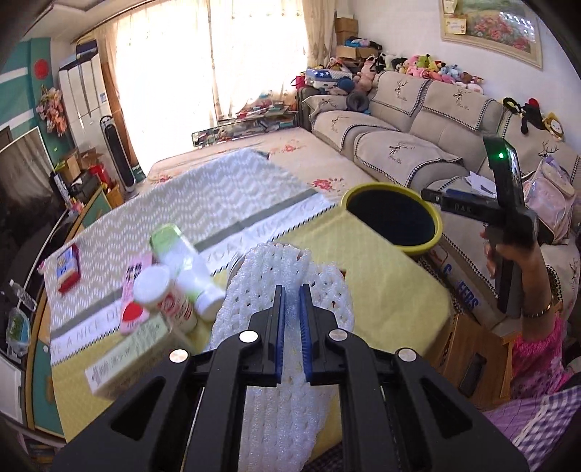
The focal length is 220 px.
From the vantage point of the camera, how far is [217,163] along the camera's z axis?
1.645 feet

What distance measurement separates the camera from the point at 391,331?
219 millimetres

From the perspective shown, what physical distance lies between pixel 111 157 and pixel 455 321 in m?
2.894

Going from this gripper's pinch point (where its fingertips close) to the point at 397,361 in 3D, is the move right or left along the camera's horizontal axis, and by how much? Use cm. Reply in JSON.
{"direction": "right", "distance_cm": 3.7}

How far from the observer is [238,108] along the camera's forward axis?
2457 mm

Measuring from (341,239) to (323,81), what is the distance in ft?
7.672

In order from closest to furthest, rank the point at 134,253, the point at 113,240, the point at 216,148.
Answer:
the point at 134,253 → the point at 113,240 → the point at 216,148

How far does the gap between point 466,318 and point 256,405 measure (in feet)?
2.810

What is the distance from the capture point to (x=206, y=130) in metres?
2.242

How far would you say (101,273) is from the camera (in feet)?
0.974

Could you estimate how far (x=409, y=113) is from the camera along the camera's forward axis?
148.5 cm

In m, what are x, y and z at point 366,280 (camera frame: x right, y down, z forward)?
(0.101, 0.053, 0.272)

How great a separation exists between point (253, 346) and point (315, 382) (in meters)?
0.025

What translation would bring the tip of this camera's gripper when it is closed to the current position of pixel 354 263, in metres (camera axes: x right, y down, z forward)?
(0.090, -0.002, 0.164)

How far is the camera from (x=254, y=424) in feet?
0.285

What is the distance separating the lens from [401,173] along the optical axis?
1113mm

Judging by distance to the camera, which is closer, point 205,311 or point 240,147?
point 205,311

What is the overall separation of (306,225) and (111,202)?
2254mm

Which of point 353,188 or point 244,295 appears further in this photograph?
point 353,188

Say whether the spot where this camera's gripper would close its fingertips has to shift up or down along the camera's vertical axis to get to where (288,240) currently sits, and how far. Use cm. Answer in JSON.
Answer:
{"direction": "up", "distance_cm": 3.3}

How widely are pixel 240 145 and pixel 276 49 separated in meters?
1.431

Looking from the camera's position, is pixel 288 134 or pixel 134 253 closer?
pixel 134 253

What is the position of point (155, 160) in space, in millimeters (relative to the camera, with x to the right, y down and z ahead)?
(-1723, -1021, 2386)

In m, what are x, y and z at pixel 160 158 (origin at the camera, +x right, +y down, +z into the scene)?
(-1.650, -1.036, 2.401)

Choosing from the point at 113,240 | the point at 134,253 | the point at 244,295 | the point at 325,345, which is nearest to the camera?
the point at 325,345

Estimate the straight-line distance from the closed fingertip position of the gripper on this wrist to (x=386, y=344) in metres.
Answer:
0.155

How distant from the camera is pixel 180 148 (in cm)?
247.0
